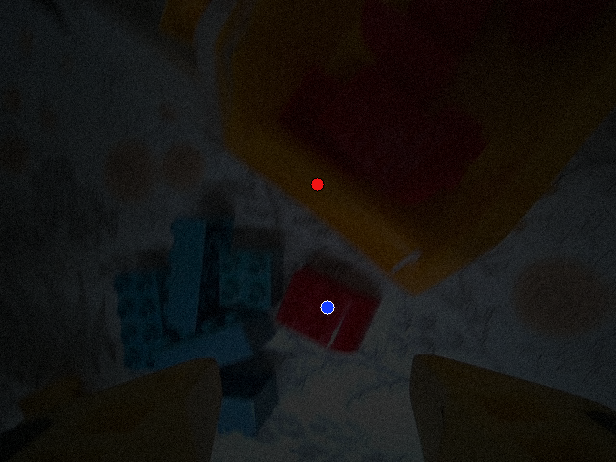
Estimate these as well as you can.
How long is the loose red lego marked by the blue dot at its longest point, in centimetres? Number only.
4.8
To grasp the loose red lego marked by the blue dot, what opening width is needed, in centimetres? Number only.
3.2
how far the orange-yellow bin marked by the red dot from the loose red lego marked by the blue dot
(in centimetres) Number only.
6.7
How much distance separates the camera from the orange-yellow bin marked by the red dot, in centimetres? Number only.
16.8
